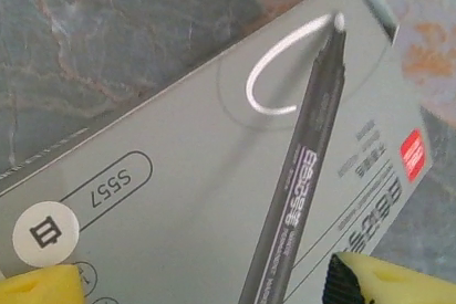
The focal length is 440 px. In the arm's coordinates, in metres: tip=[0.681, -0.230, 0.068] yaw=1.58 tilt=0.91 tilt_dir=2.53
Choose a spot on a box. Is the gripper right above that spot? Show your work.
Box: at (180, 203)
Spot straight below the gripper: (170, 272)
Error right in the picture ≈ 0.002 m
Error up in the picture ≈ 0.016 m
Picture right, in the arm's axes = (cos(yaw), sin(yaw)) = (cos(1.58), sin(1.58)) = (-0.009, 1.000)
Picture up, in the arm's axes = (-sin(yaw), cos(yaw)) = (-1.000, -0.009)
Move = error right × picture right + error up × picture up = 0.002 × (-0.009, 1.000) + 0.016 × (-1.000, -0.009) = (-0.016, 0.002) m
Goal = tip + move = (0.681, -0.230) + (-0.016, 0.002) = (0.665, -0.228) m
Distance to move = √((-0.016)² + 0.002²) = 0.016 m
Lined up (within 0.02 m)? 0.016 < 0.02, so yes
